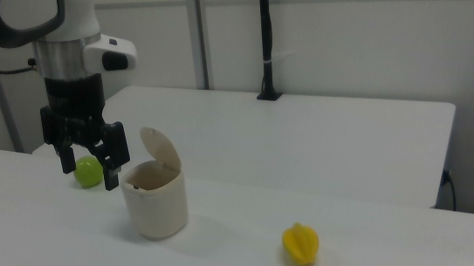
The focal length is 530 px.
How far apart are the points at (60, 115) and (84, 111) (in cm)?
3.3
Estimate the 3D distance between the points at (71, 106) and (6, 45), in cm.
12.6
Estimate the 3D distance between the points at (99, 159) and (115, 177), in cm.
3.5
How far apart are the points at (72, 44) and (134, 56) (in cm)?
7.9
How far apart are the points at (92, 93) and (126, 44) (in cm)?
7.8
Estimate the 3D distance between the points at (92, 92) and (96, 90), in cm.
0.9
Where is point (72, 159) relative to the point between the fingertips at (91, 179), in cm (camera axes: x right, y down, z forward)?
-3.2, -3.2, 1.8
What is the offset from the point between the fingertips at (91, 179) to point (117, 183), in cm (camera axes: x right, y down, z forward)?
4.4, 0.8, -3.4
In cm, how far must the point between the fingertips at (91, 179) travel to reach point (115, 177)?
6.0
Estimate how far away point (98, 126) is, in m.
0.719
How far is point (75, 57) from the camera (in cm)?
65.7
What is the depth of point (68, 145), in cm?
80.1
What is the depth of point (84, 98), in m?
0.694
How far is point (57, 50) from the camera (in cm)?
64.8
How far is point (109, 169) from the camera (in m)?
0.745
